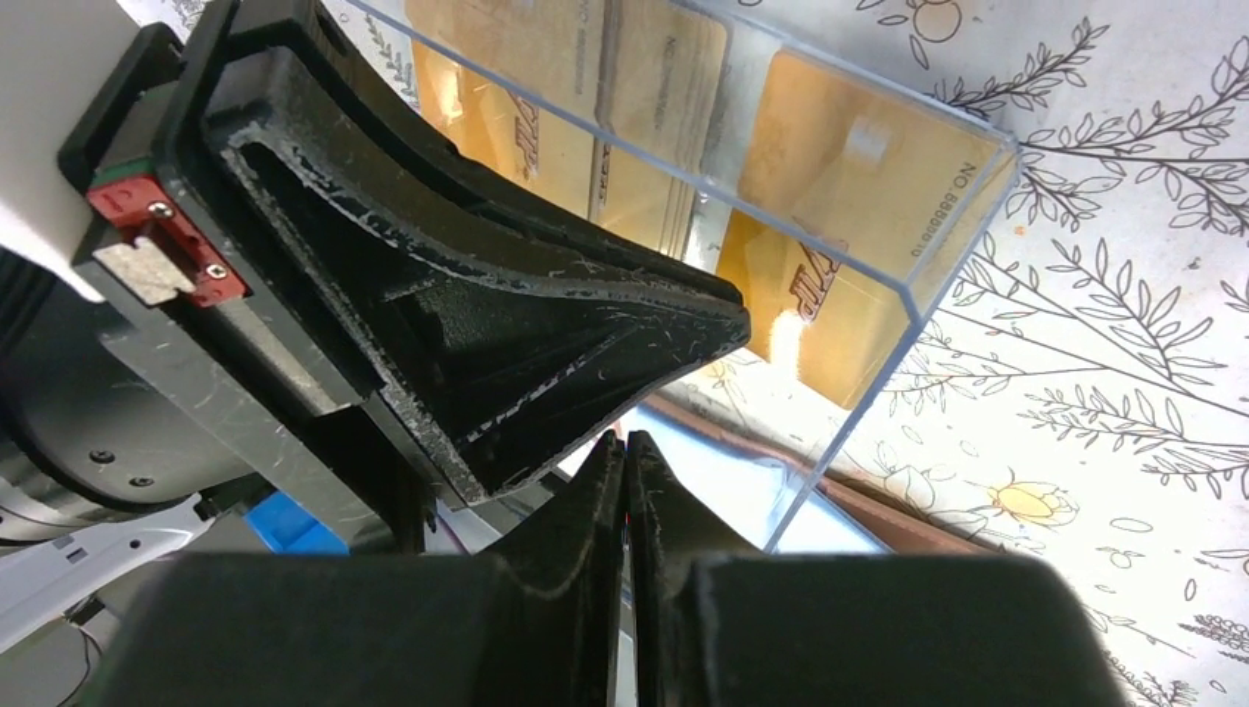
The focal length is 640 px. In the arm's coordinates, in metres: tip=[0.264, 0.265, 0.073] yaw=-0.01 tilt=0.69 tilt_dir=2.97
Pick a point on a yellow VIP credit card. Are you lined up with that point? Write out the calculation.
Yellow VIP credit card: pixel (865, 168)
Spot straight below the gripper: (768, 301)
Offset right in the image ≈ 0.018 m
Offset up in the image ≈ 0.047 m
Image right, in the arm's axes = (cos(yaw), sin(yaw)) = (cos(-0.01), sin(-0.01)) = (1.000, -0.010)
Image up, in the arm's axes = (-sin(yaw), cos(yaw)) = (0.010, 1.000)
Move = offset right × image right + offset up × image up = 0.018 × (1.000, -0.010) + 0.047 × (0.010, 1.000) = (0.018, 0.047) m
Goal = tip + move = (0.264, 0.265) + (0.018, 0.047) = (0.282, 0.312) m
Distance to move = √(0.018² + 0.047²) = 0.050 m
Lined up (within 0.02 m)? 0.050 ≥ 0.02, so no
